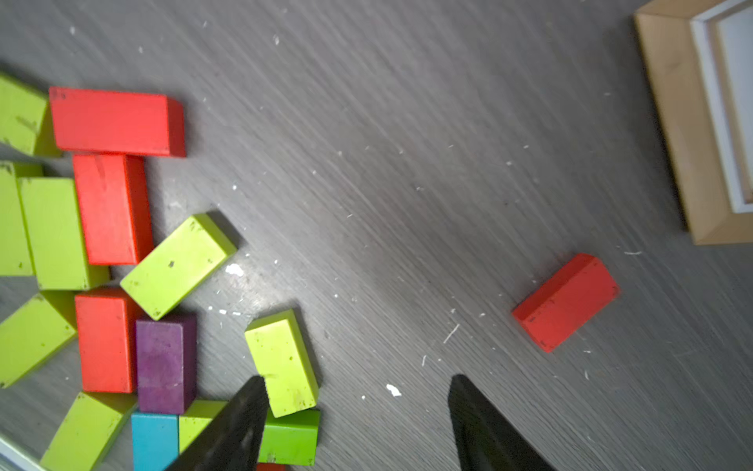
Question: Which side of the fingers is the lime green block near <64, 270> on, and how far over?
Answer: left: 7.0 inches

Question: Looking down the gripper's axis, how far ahead of the tips is the red block near <581, 288>?
Answer: 3.0 inches

Question: Tell me how much farther the gripper must advance to line up with the lime green block near <64, 270>.
Answer: 2.6 inches

Question: How much do the fingers need to go left or right to get in line with the red block near <581, 288>?
Answer: right: 5.5 inches

Question: What's the image-vertical offset of the lime green block near <64, 270> from the gripper's line in the wrist camera?
Answer: up: 0.1 inches

